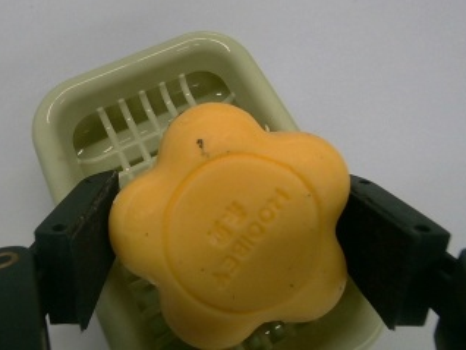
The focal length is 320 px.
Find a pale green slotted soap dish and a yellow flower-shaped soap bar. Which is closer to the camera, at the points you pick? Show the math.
Pale green slotted soap dish: pixel (106, 113), depth ≈ 12.6 cm
Yellow flower-shaped soap bar: pixel (224, 217), depth ≈ 6.8 cm
Depths: 6.8 < 12.6
Closer to the camera: yellow flower-shaped soap bar
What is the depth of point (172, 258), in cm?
6.9
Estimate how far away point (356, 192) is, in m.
0.080
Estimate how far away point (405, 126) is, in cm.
14.7
